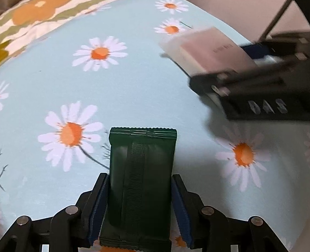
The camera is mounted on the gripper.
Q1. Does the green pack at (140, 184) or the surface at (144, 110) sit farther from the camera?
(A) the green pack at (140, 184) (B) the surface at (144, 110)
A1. B

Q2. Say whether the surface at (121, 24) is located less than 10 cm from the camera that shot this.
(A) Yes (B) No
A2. B

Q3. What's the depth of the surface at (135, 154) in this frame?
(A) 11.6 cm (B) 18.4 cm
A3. A

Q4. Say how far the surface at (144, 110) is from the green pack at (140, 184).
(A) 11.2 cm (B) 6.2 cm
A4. B

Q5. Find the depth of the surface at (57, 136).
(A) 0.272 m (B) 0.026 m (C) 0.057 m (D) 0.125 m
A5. D

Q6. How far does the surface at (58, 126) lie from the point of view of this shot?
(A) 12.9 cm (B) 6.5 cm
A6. A

